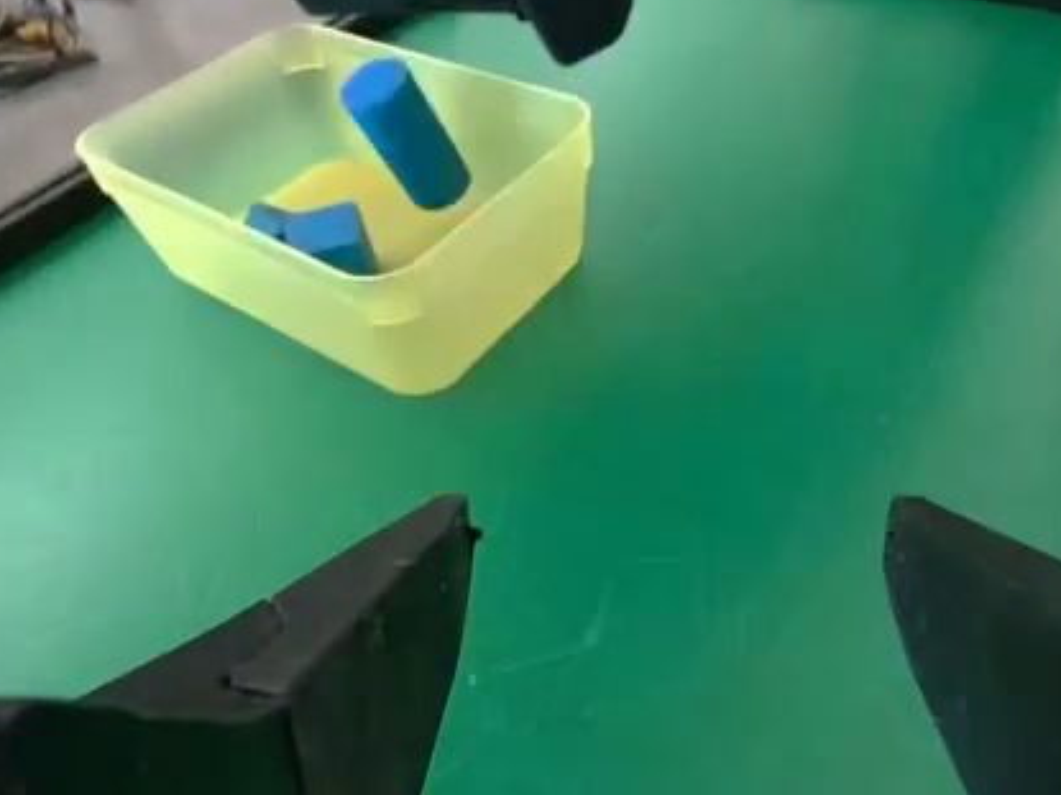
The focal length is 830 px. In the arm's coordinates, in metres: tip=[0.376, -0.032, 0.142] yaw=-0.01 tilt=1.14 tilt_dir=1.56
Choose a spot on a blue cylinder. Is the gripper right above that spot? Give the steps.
Blue cylinder: at (407, 129)
Where the gripper would land: below the image
Error right in the image ~ -0.090 m
Error up in the image ~ 0.244 m
Image right, in the arm's axes = (cos(yaw), sin(yaw)) = (cos(-0.01), sin(-0.01)) = (1.000, -0.010)
Image up, in the arm's axes = (-sin(yaw), cos(yaw)) = (0.010, 1.000)
Move = error right * image right + error up * image up = -0.090 * (1.000, -0.010) + 0.244 * (0.010, 1.000) = (-0.088, 0.245) m
Target = tip + move = (0.376, -0.032) + (-0.088, 0.245) = (0.288, 0.213) m
Distance to move = sqrt((-0.088)**2 + 0.245**2) = 0.260 m
Lined up (within 0.02 m)? 0.260 >= 0.02, so no
